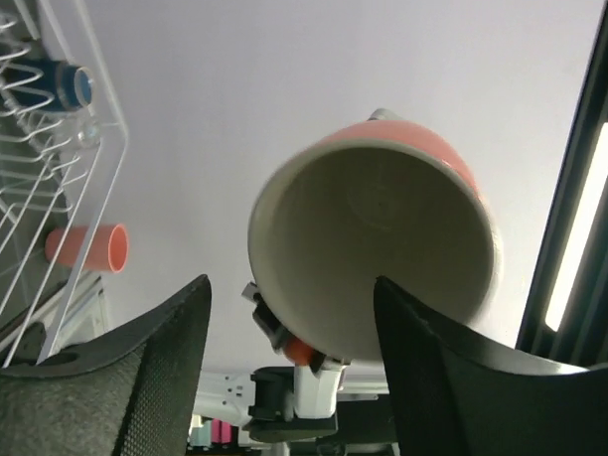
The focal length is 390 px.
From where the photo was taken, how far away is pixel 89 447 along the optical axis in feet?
0.210

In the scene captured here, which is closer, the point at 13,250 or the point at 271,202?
the point at 271,202

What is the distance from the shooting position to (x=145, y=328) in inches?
3.58

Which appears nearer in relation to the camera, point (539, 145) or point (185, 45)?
point (185, 45)

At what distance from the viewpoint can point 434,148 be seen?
0.119m

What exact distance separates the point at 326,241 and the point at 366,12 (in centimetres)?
60.0

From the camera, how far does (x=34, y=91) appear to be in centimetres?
47.1

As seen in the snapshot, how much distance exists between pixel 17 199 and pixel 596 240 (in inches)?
84.82

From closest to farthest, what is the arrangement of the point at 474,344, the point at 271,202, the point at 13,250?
the point at 474,344 < the point at 271,202 < the point at 13,250

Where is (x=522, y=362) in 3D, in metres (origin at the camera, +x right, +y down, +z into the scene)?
(0.039, 0.024, 0.069)

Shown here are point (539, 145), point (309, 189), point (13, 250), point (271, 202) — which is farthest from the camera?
point (539, 145)

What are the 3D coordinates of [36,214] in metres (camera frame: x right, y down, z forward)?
(-0.401, -0.021, 0.574)

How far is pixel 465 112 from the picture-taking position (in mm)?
707

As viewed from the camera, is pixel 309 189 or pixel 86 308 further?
pixel 86 308

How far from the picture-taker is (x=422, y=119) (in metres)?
0.705

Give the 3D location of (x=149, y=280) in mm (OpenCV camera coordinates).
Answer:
(-315, 107, 786)

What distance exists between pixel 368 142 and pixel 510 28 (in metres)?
0.716

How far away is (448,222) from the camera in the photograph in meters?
0.155

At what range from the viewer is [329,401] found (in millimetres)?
495

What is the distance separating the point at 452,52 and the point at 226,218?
50.0 centimetres

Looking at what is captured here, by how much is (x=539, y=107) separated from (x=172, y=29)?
2.163 ft

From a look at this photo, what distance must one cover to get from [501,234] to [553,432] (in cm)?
83.1

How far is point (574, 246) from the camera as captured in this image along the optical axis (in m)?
1.914
